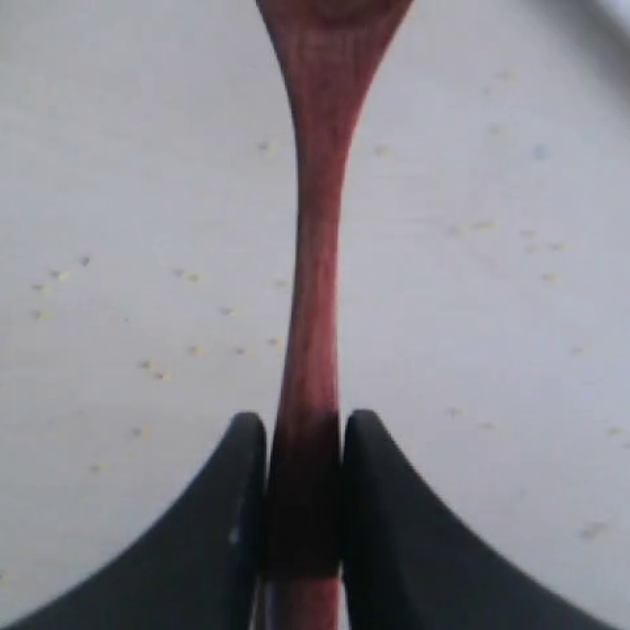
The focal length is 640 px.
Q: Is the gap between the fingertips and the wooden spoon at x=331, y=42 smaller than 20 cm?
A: yep
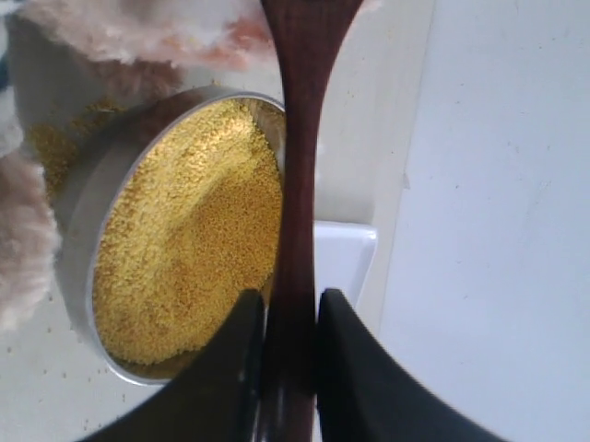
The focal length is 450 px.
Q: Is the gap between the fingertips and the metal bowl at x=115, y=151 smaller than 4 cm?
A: nope
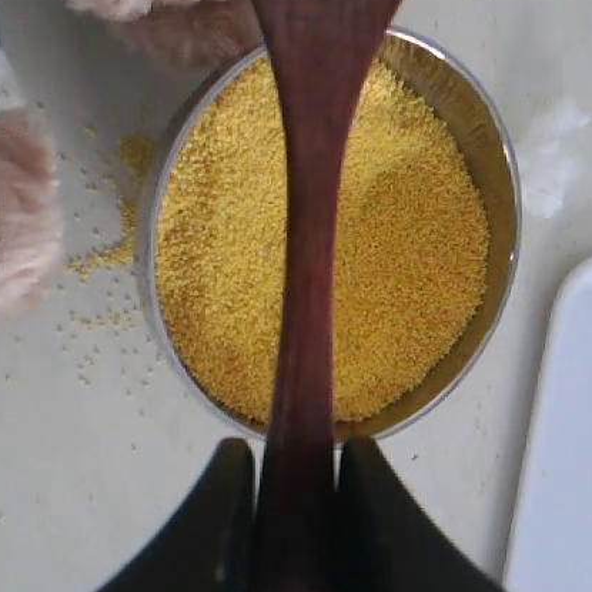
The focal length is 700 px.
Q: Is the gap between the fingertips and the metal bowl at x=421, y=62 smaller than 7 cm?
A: nope
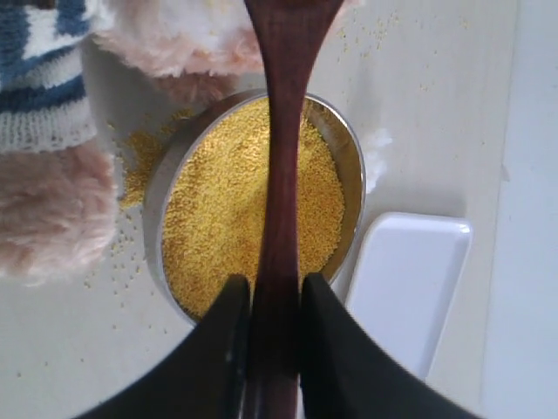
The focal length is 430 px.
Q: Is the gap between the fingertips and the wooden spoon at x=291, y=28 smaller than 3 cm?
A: nope
